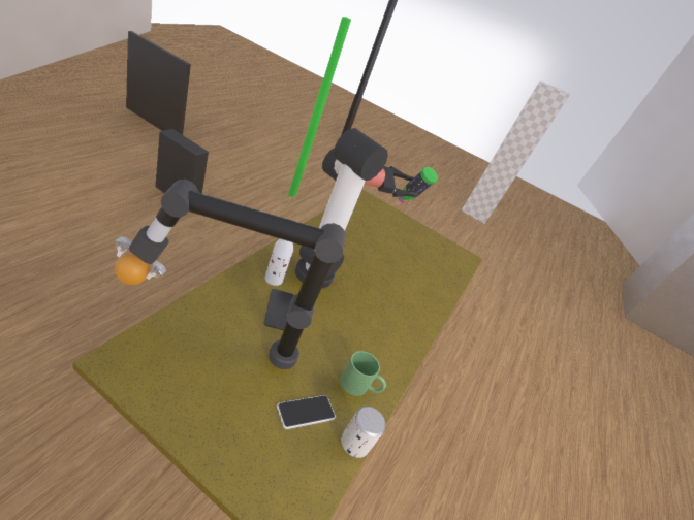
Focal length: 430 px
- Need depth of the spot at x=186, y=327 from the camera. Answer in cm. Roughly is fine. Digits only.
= 112
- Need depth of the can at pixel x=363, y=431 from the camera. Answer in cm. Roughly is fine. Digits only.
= 95
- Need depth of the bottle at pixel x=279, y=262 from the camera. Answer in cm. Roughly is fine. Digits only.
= 131
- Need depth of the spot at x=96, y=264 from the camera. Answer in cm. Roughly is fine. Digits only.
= 195
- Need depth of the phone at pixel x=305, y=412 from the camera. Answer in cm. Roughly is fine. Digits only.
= 105
